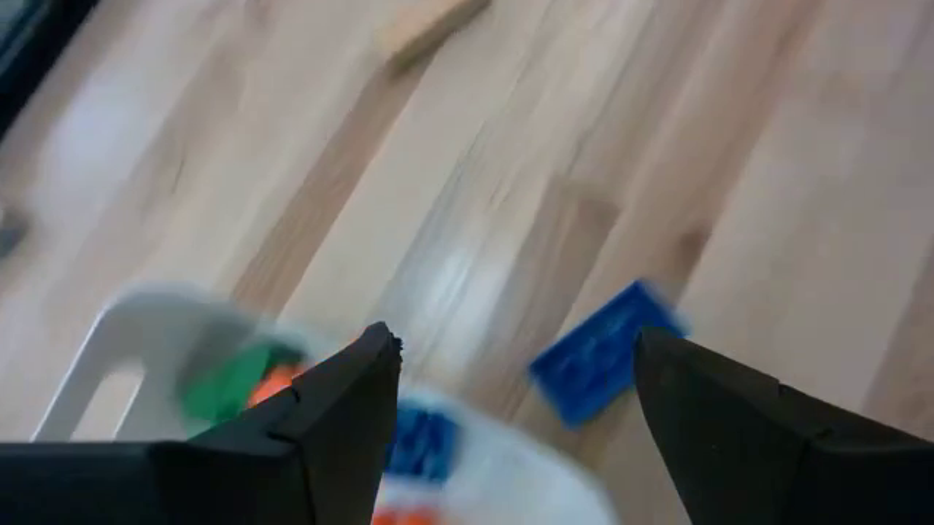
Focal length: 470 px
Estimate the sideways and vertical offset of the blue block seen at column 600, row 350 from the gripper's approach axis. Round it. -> The sideways and vertical offset from the gripper's axis to the blue block seen at column 600, row 350 is 5cm to the right and 5cm down.
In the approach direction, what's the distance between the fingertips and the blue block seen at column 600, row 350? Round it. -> About 8cm along the axis.
